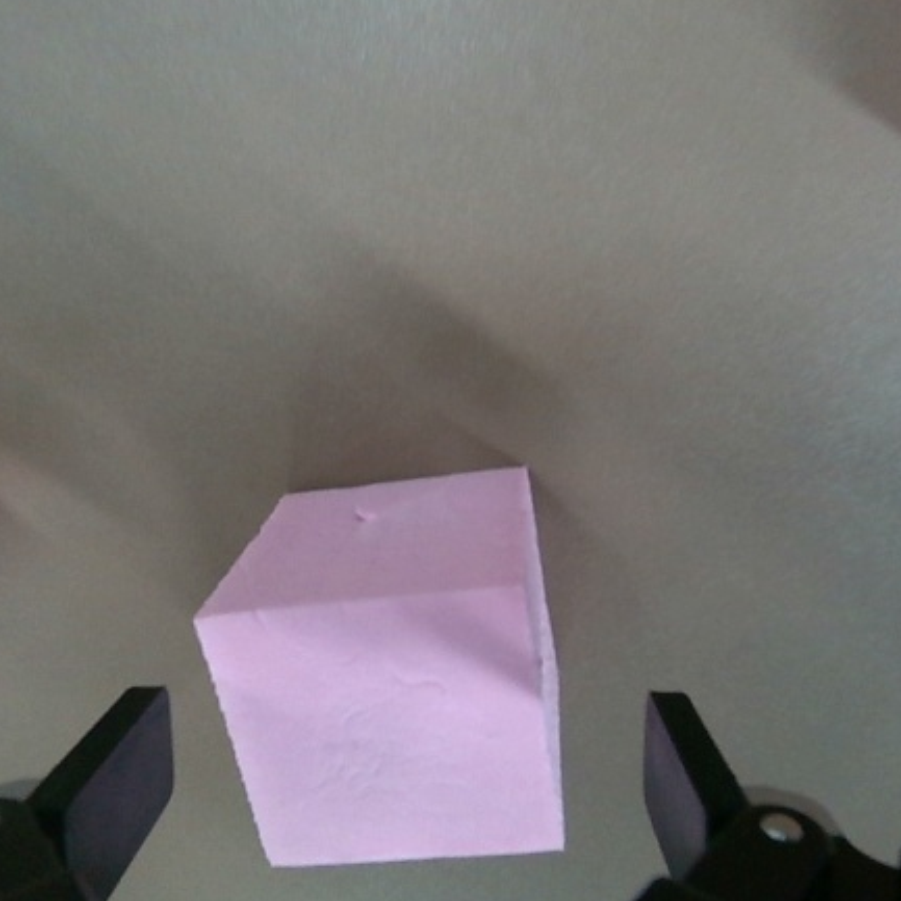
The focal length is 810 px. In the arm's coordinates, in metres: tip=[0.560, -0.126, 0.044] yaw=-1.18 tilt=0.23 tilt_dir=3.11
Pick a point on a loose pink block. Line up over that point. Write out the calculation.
Loose pink block: at (390, 685)
Where the gripper would land: (407, 736)
Error right in the picture ≈ -0.001 m
Error up in the picture ≈ 0.019 m
Picture right, in the arm's axes = (cos(yaw), sin(yaw)) = (cos(-1.18), sin(-1.18)) = (0.381, -0.925)
Picture up, in the arm's axes = (-sin(yaw), cos(yaw)) = (0.925, 0.381)
Move = error right × picture right + error up × picture up = -0.001 × (0.381, -0.925) + 0.019 × (0.925, 0.381) = (0.017, 0.008) m
New position = tip + move = (0.560, -0.126) + (0.017, 0.008) = (0.577, -0.118) m
Length of the move = √(0.017² + 0.008²) = 0.019 m
Lined up to begin with (within 0.02 m)? 0.019 < 0.02, so yes
